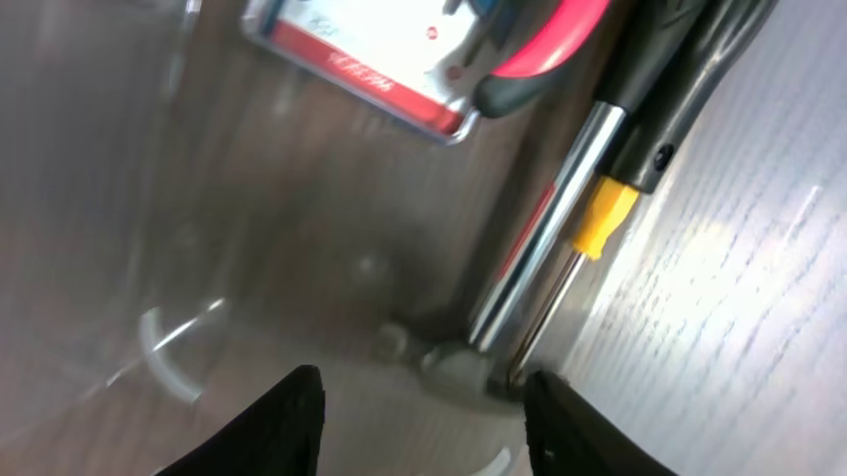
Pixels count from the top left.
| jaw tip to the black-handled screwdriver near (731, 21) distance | 12.0 cm |
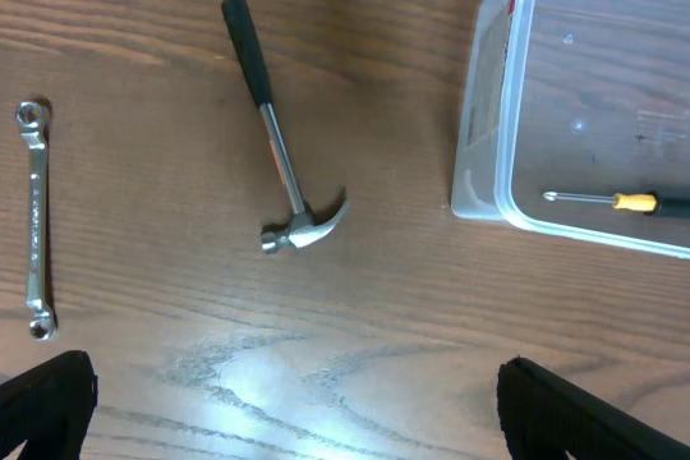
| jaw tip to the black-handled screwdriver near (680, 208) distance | 34.4 cm |
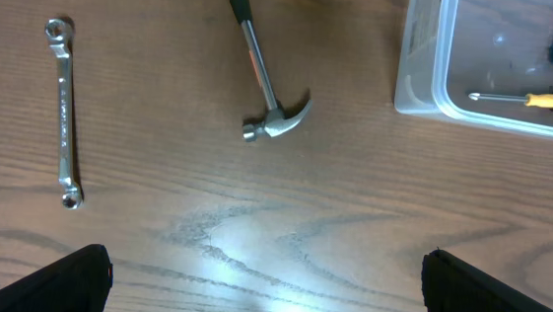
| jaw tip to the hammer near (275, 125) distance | 18.9 cm |
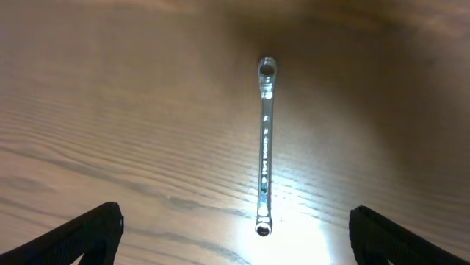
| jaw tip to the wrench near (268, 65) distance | 15.8 cm |
